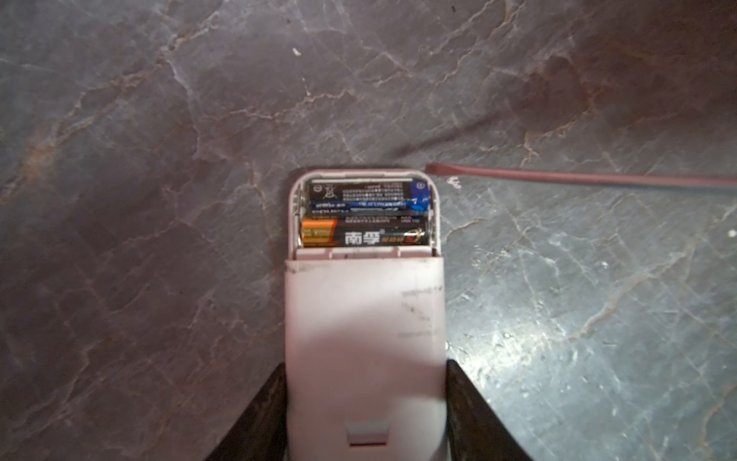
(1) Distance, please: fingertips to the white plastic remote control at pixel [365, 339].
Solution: 2cm in a straight line.
